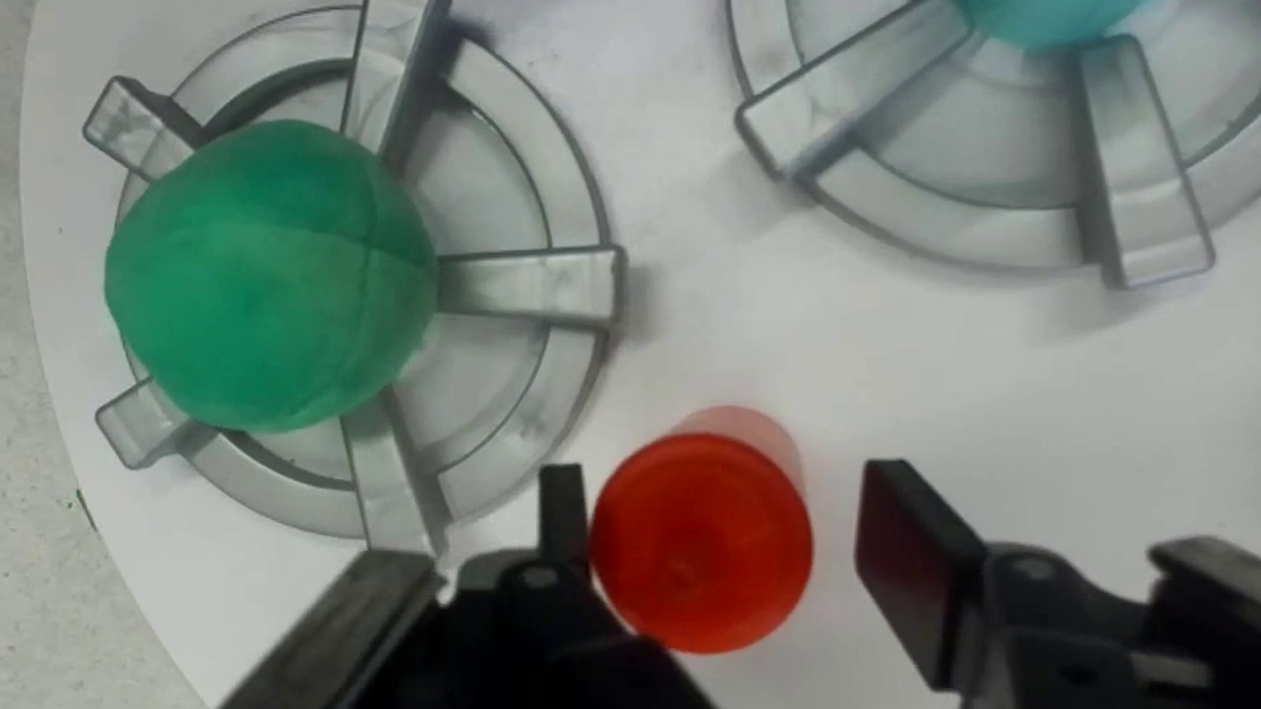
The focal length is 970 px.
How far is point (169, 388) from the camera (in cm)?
19.2
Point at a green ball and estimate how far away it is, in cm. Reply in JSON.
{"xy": [272, 267], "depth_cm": 17.2}
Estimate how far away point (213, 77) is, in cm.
24.0
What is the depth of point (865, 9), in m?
0.212
